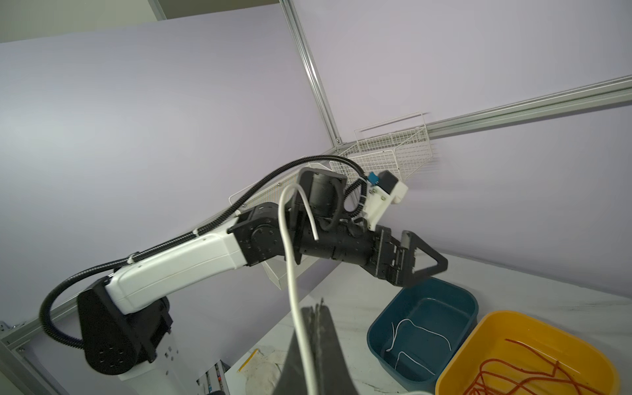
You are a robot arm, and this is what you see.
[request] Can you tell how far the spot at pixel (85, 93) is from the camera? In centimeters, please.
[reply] 53.7cm
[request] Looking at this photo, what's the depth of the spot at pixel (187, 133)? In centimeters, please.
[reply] 65.1cm
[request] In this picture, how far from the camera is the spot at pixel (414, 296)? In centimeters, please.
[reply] 59.8cm
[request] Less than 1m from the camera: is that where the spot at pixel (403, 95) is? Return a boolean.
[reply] true
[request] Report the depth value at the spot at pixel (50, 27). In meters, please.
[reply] 0.623m
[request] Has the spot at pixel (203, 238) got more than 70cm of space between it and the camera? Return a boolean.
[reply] false
